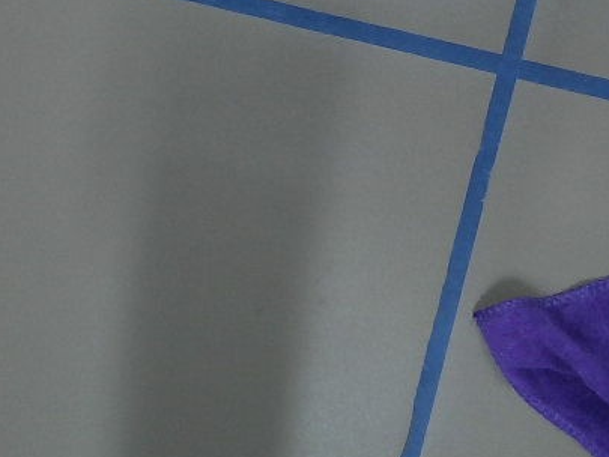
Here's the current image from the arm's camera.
Estimate depth: the surface at (370, 307). Measure in inches. Return JSON.
Answer: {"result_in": 14.0}
Estimate depth: the surface at (226, 130). Measure in inches. Return JSON.
Answer: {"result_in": 13.9}
Estimate depth: the surface at (331, 394). Measure in inches. Return JSON.
Answer: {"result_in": 14.3}
Estimate depth: the surface at (551, 131). Measure in inches. Return JSON.
Answer: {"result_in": 13.3}
Estimate depth: the surface at (262, 143). Measure in inches. Return JSON.
Answer: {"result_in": 13.9}
Estimate depth: the surface at (158, 146). Measure in inches. Return JSON.
Answer: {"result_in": 14.1}
